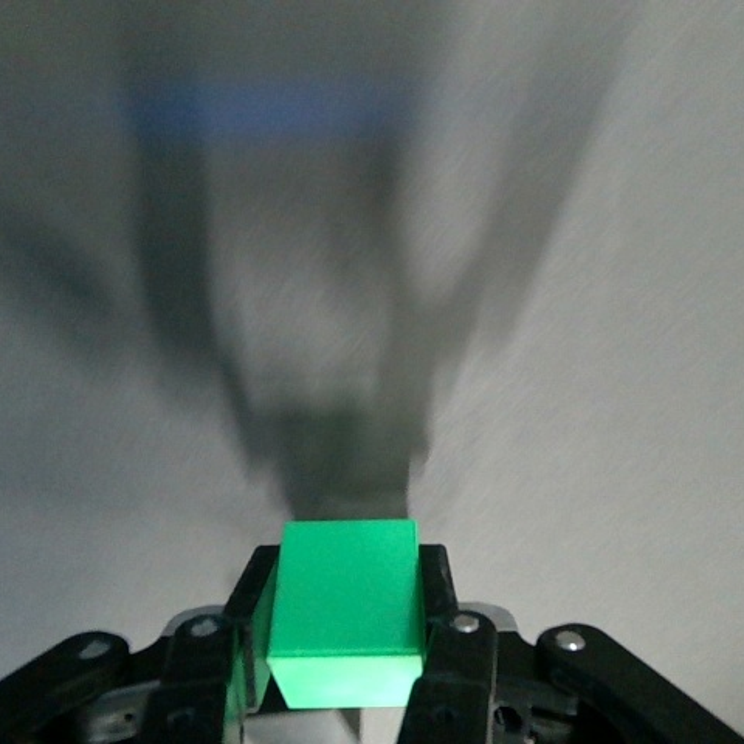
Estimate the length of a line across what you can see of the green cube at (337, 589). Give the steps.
Actual size ≈ 4.4 cm
Endpoints: (336, 521), (341, 707)
Size in the image = √((341 − 336)² + (707 − 521)²) = 186 px
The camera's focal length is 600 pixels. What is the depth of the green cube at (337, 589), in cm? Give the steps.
Depth = focal length × actual size / size in the image = 600 × 4.4 / 186 = 14.2 cm
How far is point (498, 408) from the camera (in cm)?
15.6
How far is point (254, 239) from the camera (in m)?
0.13
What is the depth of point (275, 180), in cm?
11.8
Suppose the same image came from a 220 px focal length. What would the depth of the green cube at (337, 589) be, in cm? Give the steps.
Depth = focal length × actual size / size in the image = 220 × 4.4 / 186 = 5.2 cm
